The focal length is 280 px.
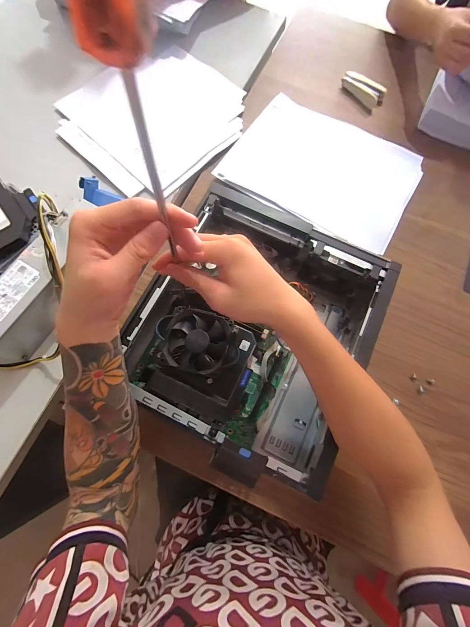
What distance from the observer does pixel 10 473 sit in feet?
1.271

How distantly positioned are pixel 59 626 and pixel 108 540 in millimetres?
61

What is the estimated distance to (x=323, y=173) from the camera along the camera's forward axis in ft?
1.748

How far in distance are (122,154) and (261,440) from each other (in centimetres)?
54.9

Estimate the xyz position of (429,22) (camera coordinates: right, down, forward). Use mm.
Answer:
(370, -553, 534)

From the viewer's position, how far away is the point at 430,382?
0.426 m

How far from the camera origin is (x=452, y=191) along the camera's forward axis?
1.796ft

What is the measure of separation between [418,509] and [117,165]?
650mm

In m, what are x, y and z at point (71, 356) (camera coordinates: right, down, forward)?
(-0.146, 0.038, 0.252)

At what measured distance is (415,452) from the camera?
28.0 centimetres

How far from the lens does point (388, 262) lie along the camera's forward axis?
38.1cm

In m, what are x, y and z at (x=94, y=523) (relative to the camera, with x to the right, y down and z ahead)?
(-0.143, 0.215, 0.288)

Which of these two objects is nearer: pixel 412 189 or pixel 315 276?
pixel 315 276

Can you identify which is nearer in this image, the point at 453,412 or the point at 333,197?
the point at 453,412

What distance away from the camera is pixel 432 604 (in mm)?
222

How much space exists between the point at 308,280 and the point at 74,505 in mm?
411

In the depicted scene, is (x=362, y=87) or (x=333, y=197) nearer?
(x=333, y=197)

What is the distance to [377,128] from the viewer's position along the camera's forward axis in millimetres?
586

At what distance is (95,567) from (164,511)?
397 mm

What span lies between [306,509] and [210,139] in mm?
644

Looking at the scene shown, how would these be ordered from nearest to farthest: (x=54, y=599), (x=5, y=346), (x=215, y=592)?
(x=54, y=599)
(x=215, y=592)
(x=5, y=346)

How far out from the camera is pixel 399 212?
0.487 metres

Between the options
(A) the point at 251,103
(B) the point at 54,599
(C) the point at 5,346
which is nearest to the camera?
(B) the point at 54,599
